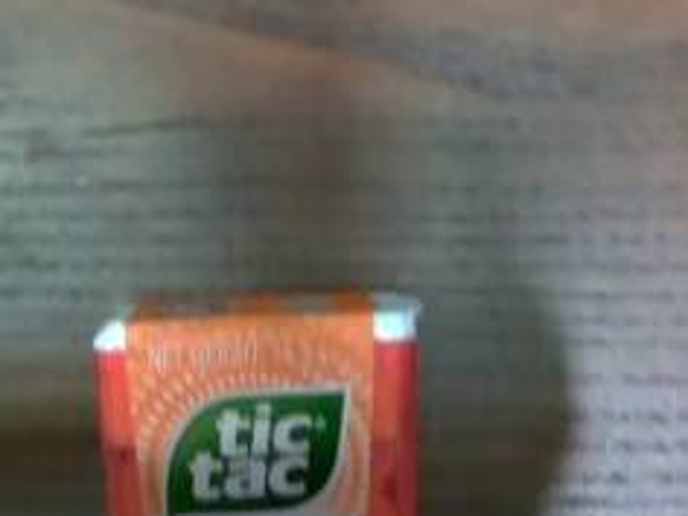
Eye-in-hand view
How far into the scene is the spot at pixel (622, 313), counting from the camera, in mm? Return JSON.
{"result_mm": 125}
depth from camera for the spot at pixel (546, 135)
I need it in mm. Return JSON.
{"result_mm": 121}
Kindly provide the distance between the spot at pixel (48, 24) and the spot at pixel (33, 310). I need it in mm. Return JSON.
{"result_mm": 36}
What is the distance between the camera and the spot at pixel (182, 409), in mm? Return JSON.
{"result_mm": 109}
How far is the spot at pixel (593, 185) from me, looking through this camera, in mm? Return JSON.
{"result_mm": 123}
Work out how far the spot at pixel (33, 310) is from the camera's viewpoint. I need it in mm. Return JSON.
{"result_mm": 118}
